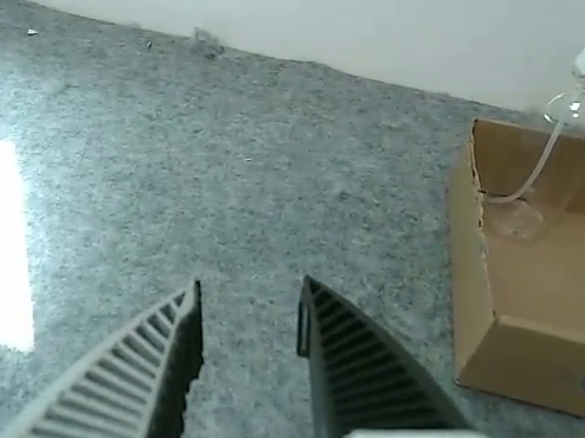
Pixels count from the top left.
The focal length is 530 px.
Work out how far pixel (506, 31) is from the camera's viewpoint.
Maybe 48cm.
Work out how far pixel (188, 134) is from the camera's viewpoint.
Maybe 42cm.
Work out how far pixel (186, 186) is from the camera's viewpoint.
Maybe 38cm.
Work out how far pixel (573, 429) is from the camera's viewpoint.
Maybe 28cm.
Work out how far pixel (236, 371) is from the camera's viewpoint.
Maybe 28cm.
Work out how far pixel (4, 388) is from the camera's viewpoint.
Maybe 25cm.
